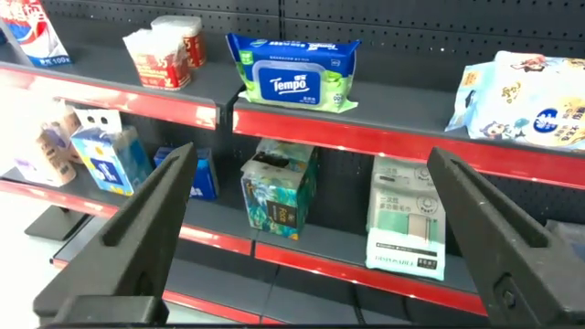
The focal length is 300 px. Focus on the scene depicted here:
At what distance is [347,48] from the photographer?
419 mm

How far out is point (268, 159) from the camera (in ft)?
2.25

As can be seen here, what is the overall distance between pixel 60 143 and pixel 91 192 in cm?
15.6

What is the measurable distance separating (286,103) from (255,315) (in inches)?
29.14

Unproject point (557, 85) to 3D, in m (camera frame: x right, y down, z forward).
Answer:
(0.317, -0.102, 0.366)

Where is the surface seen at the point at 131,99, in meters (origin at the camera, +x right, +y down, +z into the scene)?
(-0.279, -0.121, 0.518)

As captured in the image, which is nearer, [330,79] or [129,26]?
[330,79]

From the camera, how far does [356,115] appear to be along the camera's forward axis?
0.47 m

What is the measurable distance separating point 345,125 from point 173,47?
29.8cm

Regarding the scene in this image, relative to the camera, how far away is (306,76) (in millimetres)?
438

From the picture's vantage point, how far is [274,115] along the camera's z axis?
1.569ft

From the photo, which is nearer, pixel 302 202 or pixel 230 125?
pixel 230 125

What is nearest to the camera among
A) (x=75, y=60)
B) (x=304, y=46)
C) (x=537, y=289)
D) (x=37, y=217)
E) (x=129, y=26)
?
(x=537, y=289)

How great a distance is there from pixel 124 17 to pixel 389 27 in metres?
0.63

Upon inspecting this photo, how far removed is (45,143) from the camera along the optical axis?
0.78 meters

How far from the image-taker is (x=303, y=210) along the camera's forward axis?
72.6 cm

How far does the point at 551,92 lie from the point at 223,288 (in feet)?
3.15

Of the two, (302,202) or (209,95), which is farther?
(302,202)

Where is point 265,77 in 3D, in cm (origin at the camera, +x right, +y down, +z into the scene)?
(-4.2, -13.8, 45.3)

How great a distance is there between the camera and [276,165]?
0.67m

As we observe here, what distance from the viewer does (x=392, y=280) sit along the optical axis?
0.69 metres

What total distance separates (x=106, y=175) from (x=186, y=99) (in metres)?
0.44

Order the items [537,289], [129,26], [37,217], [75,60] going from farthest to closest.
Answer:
[37,217]
[129,26]
[75,60]
[537,289]
